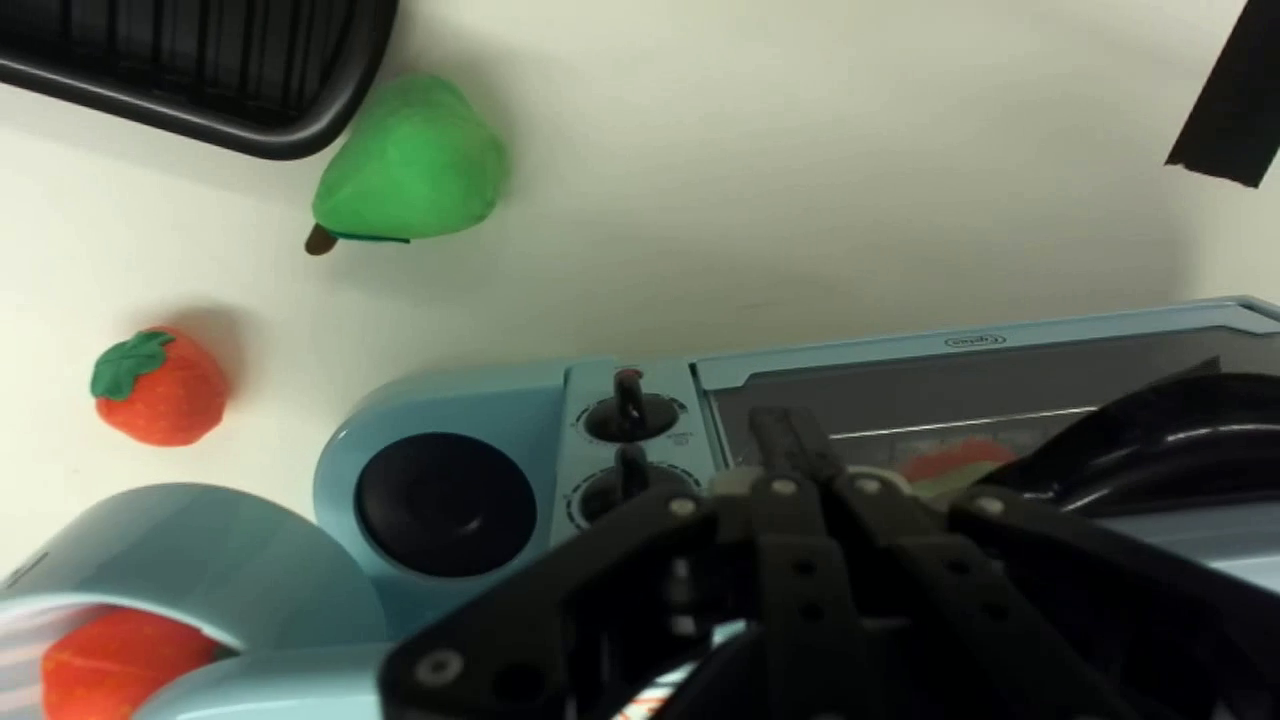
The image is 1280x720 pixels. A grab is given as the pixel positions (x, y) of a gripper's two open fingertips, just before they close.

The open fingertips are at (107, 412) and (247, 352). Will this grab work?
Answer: Yes

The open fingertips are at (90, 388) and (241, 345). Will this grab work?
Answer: Yes

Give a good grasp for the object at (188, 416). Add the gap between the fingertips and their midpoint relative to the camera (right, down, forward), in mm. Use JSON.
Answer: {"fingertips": [[124, 304], [216, 457]], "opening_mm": 84, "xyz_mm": [-226, 10, 351]}

